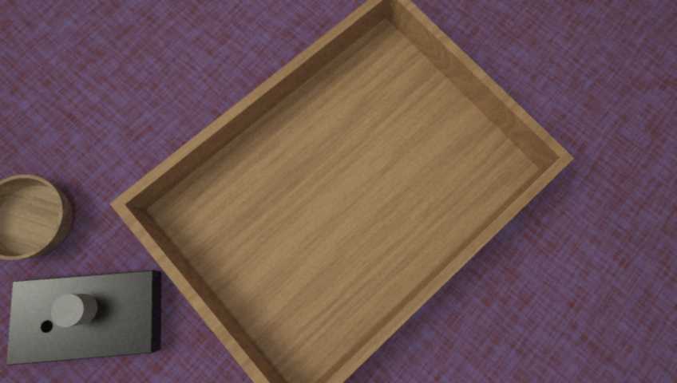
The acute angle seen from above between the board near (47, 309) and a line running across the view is 4 deg.
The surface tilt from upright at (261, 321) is 90 deg.
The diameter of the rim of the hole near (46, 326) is 0.007 m.
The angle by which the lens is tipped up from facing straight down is 13 deg.
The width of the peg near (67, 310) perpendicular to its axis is 0.017 m.
